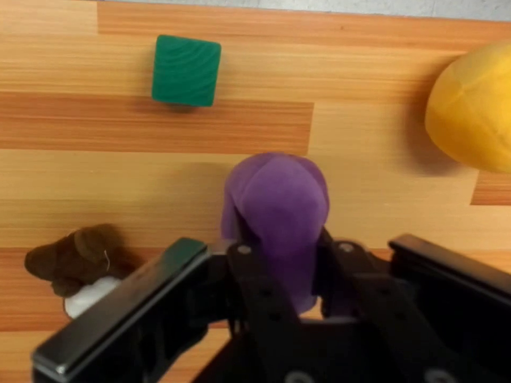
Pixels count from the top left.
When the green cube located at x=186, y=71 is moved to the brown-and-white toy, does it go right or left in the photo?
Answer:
left
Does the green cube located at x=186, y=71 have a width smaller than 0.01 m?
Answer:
no
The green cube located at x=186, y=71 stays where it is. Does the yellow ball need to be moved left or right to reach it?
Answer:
left
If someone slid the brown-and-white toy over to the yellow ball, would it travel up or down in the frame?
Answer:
up
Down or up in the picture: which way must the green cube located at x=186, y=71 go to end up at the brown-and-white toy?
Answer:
down
